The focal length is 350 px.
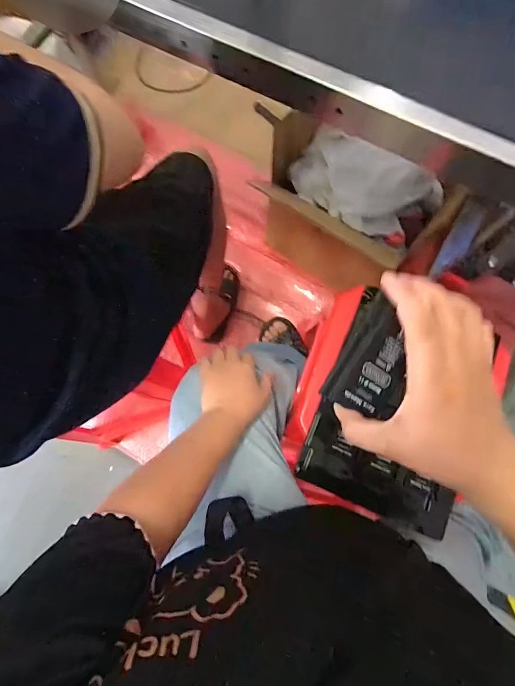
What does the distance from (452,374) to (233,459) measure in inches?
12.56

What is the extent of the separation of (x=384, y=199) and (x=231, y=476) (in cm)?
67.6

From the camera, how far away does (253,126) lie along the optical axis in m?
1.22

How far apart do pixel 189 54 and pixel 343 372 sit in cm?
44.1

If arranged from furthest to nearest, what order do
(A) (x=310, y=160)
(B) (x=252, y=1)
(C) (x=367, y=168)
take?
1. (A) (x=310, y=160)
2. (C) (x=367, y=168)
3. (B) (x=252, y=1)

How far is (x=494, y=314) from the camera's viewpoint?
1012 millimetres

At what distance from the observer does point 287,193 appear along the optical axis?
0.84 metres

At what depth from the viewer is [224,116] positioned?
124.2 centimetres

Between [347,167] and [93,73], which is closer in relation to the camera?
[347,167]

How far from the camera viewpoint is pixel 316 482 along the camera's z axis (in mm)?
540

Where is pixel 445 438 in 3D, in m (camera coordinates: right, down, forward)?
(0.122, 0.061, 0.228)

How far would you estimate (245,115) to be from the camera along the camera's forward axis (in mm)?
1234

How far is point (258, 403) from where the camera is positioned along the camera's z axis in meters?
0.51

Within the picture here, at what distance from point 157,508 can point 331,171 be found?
784 mm

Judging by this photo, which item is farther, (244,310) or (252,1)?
(244,310)

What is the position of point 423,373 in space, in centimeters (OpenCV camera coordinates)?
(10.6, 1.9, 22.3)

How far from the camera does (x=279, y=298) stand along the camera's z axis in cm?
112.0

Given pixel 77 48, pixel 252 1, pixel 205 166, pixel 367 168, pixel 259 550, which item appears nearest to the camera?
pixel 259 550

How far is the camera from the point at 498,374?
58.1 centimetres

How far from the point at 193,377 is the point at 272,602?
0.943ft

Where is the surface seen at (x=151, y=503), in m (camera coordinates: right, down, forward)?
(-0.089, 0.135, 0.304)

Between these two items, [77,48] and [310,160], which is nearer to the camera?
[310,160]

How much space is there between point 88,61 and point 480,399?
1.45m
